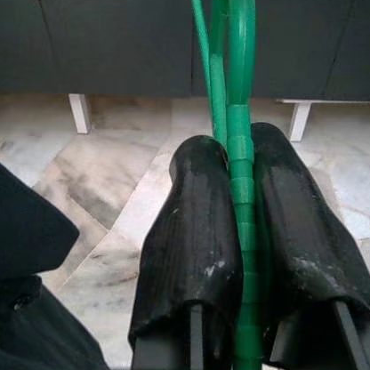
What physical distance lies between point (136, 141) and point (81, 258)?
0.46 m

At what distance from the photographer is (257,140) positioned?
0.09 m

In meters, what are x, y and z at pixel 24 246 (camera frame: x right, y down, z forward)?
(-0.080, 0.031, 0.178)

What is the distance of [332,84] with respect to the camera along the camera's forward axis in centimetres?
96.8

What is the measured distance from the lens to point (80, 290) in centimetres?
85.1

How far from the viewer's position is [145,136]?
122.7cm

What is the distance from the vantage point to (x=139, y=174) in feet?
3.62

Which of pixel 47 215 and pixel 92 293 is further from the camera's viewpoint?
pixel 92 293

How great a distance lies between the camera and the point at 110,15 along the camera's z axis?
852mm

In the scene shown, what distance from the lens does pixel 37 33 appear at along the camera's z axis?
89.3 centimetres

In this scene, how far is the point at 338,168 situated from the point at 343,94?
24.2 cm

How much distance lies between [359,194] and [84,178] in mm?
822

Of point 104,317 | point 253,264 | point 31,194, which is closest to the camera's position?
point 253,264

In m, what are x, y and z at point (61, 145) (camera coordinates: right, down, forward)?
(-0.420, -0.135, 1.198)

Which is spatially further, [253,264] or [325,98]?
[325,98]

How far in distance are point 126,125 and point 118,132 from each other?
0.152ft

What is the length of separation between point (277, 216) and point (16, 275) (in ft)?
0.52

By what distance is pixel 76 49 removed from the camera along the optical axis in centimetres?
91.9

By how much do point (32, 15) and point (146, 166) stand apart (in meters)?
0.51

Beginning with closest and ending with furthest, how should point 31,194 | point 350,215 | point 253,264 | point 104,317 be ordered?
point 253,264
point 31,194
point 104,317
point 350,215

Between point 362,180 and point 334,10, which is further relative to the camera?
point 362,180

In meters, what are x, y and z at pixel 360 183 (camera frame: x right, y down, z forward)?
(0.532, -0.008, 1.078)

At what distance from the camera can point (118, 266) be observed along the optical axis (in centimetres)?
89.1
